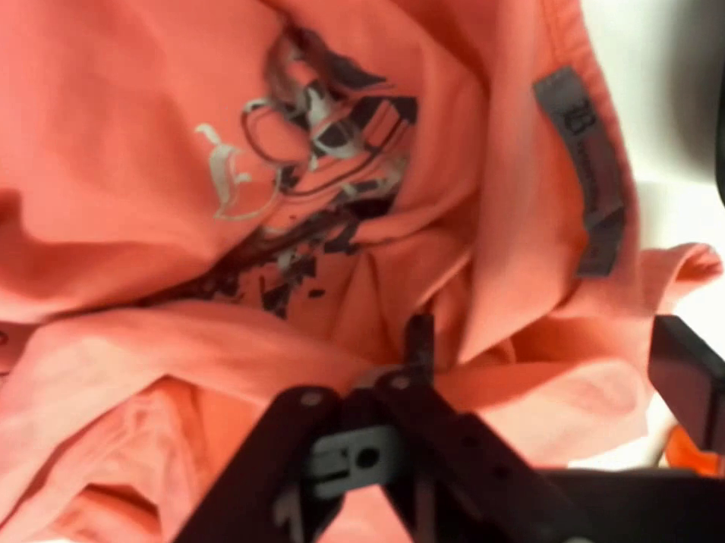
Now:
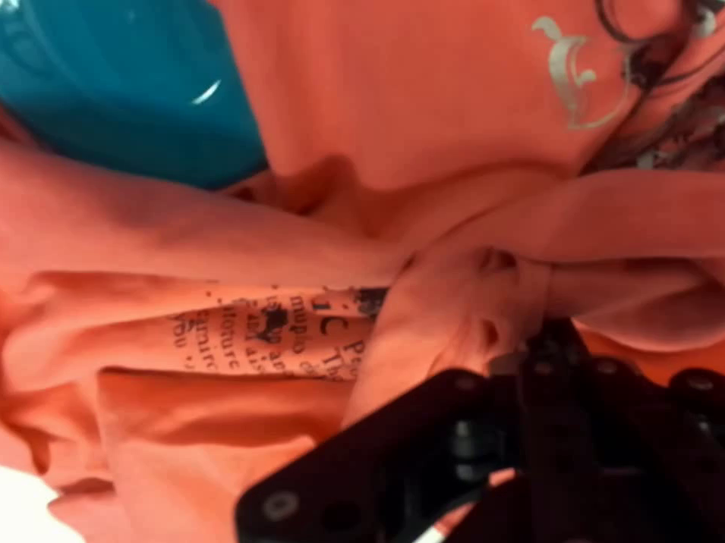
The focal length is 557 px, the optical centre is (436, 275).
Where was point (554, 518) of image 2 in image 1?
on the gripper
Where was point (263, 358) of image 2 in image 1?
out of view
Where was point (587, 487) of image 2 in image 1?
on the gripper
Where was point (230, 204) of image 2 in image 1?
out of view
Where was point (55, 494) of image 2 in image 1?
out of view
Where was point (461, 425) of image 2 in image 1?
on the gripper
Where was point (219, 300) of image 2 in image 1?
out of view
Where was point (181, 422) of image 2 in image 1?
out of view
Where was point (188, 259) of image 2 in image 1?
out of view
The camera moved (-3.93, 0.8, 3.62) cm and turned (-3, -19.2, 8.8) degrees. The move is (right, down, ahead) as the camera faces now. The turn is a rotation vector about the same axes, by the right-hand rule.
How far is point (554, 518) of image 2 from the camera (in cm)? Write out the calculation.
Same point in image 1: it moves with the camera, so can't triangulate
Depth ≈ 7.5 cm
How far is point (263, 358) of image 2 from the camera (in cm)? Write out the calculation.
Same point in image 1: out of view, so can't triangulate
Depth ≈ 20.4 cm
